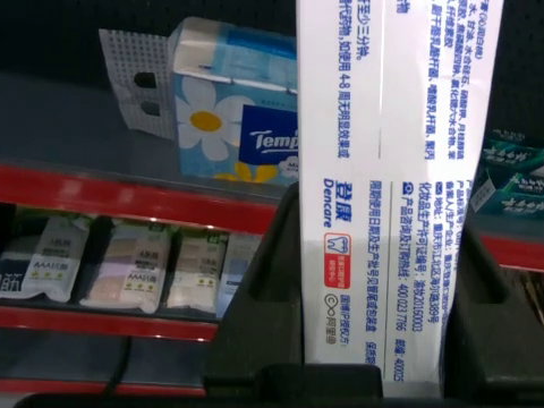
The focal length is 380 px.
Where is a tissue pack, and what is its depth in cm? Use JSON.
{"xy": [235, 61], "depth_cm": 34.8}
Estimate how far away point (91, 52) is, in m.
0.51
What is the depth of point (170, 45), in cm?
34.8
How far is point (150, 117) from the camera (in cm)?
42.1
